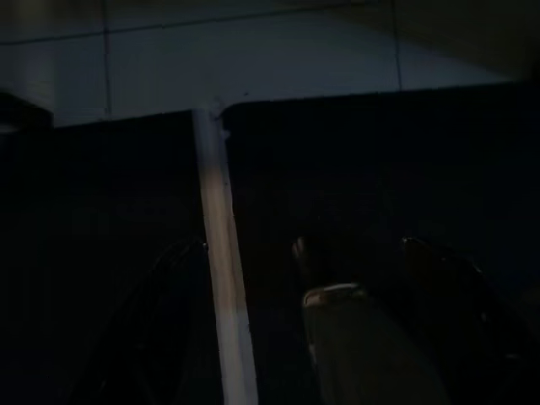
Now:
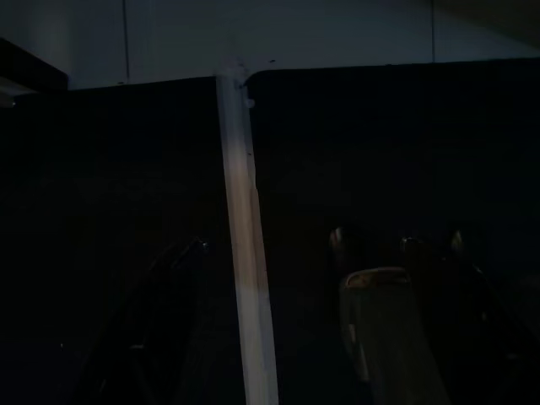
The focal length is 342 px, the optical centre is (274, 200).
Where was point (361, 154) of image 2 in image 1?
[334, 180]
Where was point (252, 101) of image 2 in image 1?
[228, 132]
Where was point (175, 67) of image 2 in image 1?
[153, 102]
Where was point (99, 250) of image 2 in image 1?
[80, 281]
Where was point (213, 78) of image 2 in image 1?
[189, 112]
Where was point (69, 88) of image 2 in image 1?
[55, 125]
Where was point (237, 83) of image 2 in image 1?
[212, 116]
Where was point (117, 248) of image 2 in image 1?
[98, 279]
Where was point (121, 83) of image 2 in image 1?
[102, 118]
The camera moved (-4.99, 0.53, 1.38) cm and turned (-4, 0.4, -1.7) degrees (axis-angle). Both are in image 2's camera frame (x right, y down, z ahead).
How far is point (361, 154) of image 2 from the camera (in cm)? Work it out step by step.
In image 1: (334, 180)
Lens distortion: small
Corrected for the turn = (334, 180) rotated by (4, -0.4, 1.7) degrees = (333, 158)
Disparity in x = 333 − 361 = -28 px
Pixels from centre = 333 − 274 = 59 px
Depth = (focal length × move right − pixels from centre × move ahead) / disparity = (342 × (-4.99) − 59 × 1.38) / (-28) = (-1706.58 − 81.42) / (-28) = -1788 / (-28) = 63.9 cm
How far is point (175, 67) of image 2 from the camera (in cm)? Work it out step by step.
In image 1: (153, 102)
Lens distortion: small
Corrected for the turn = (153, 102) rotated by (4, -0.4, 1.7) degrees = (151, 72)
Disparity in x = 151 − 175 = -24 px
Pixels from centre = 151 − 274 = -123 px
Depth = (focal length × move right − pixels from centre × move ahead) / disparity = (342 × (-4.99) − (-123) × 1.38) / (-24) = (-1706.58 − (-169.74)) / (-24) = -1536.84 / (-24) = 64.0 cm
